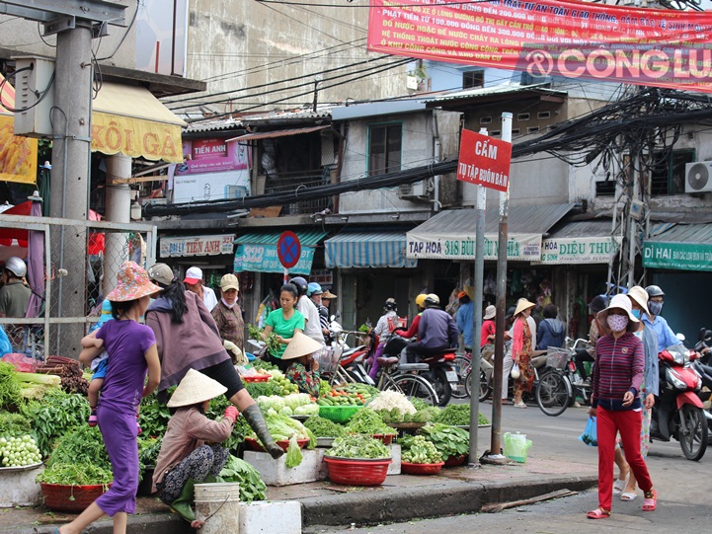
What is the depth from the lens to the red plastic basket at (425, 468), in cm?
899.2
